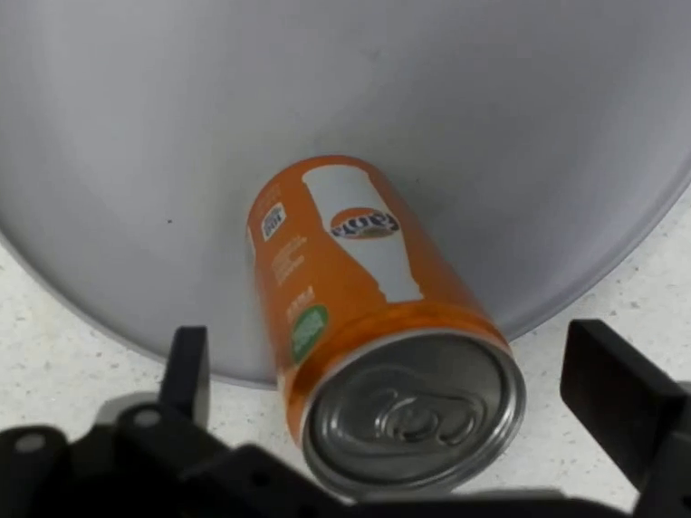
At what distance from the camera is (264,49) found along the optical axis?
0.688 ft

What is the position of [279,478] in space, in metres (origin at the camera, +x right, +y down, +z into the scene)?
(-0.009, 0.030, 0.088)

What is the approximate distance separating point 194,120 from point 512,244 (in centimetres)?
13.0

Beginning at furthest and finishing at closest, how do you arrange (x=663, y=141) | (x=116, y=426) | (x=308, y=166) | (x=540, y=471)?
(x=540, y=471) → (x=663, y=141) → (x=308, y=166) → (x=116, y=426)

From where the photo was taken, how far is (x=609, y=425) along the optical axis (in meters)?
0.147

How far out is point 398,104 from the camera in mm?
229

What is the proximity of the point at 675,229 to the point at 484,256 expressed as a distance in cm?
8.4

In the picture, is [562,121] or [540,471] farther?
[540,471]

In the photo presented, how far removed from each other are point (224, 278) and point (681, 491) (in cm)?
17.9

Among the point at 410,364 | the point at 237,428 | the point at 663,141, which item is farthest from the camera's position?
the point at 237,428

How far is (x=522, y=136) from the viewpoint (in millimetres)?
246

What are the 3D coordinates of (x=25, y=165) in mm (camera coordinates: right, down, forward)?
(-102, -30, 202)

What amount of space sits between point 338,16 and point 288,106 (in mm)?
32

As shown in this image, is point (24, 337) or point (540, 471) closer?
point (24, 337)

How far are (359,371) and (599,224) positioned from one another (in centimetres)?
15.4

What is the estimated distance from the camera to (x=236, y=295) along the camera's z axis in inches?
9.74

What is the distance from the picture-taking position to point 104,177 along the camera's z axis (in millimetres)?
215

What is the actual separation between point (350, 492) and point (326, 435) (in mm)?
20

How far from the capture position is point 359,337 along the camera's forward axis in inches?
5.85

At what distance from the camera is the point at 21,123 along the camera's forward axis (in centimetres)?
19.8

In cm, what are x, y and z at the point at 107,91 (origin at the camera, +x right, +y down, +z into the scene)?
(-7.5, -5.3, 20.3)

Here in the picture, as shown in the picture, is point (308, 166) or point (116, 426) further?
point (308, 166)

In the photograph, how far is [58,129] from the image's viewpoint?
20.4 cm
